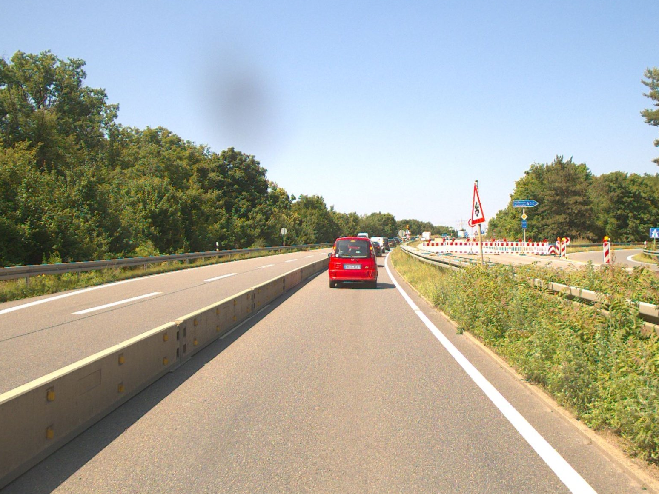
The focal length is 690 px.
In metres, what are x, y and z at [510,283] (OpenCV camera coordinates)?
(2.79, 0.54, 10.46)

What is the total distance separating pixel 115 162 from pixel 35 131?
14830mm

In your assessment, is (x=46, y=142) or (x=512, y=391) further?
(x=46, y=142)

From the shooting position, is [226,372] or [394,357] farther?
[394,357]

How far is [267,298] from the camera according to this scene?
16491 millimetres

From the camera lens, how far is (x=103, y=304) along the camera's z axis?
1644 centimetres

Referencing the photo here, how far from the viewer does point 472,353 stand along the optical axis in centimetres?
938

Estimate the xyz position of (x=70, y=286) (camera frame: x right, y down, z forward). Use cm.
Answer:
(-801, 115, 2179)

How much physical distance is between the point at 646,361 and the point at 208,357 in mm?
5740

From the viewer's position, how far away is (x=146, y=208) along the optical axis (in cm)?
4655

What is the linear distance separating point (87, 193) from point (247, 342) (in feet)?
95.3

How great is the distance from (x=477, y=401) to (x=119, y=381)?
3.36 metres

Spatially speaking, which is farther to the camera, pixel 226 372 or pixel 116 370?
pixel 226 372

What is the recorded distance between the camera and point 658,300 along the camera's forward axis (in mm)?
7117

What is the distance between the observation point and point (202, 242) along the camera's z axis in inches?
2300

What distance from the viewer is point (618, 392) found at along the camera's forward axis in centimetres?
555

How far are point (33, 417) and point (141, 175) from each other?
52.3 m

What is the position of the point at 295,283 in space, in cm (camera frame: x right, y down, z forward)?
(-116, 119, 2363)

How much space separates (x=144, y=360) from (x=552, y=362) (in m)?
4.09

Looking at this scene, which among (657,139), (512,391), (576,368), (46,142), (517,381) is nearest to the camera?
(576,368)

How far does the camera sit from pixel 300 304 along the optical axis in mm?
16924

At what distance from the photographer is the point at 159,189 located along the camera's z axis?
48813 millimetres

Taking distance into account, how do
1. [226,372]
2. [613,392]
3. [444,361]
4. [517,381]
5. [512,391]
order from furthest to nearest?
[444,361], [226,372], [517,381], [512,391], [613,392]
